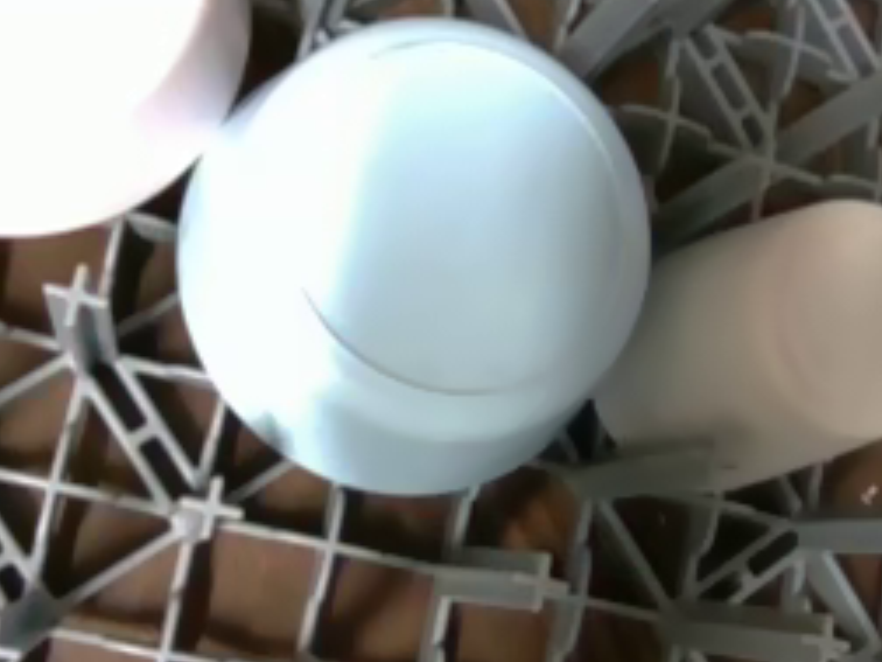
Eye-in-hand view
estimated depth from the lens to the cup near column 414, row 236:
9.9 inches
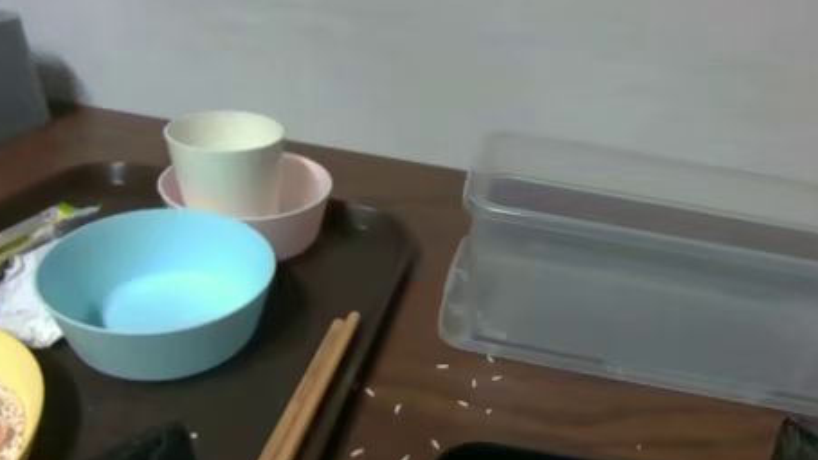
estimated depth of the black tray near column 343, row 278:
16.4 inches
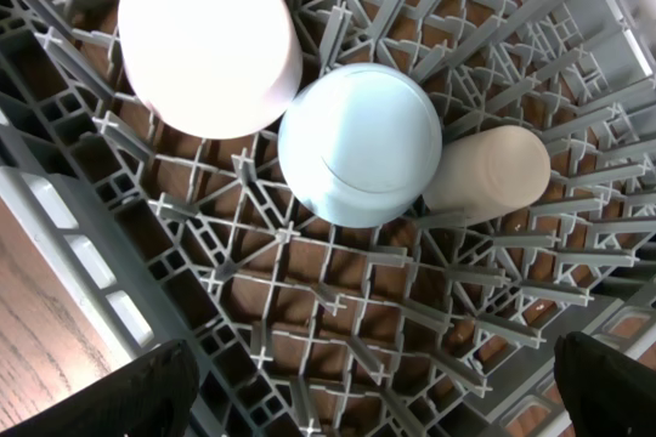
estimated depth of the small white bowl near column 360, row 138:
9.9 inches
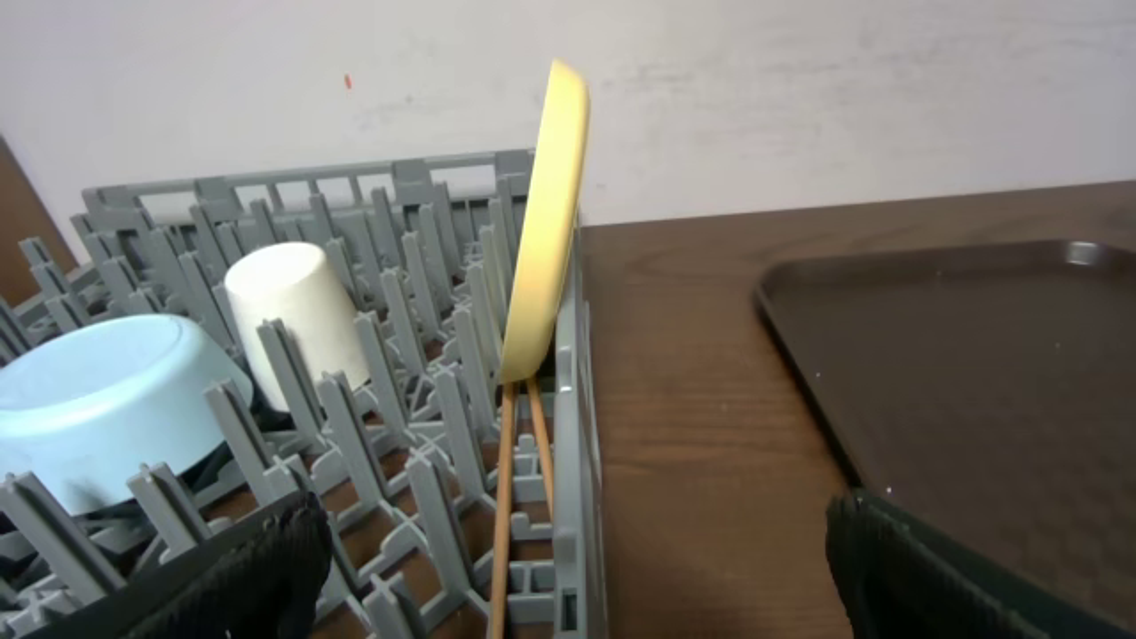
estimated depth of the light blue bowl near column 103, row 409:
10.0 inches
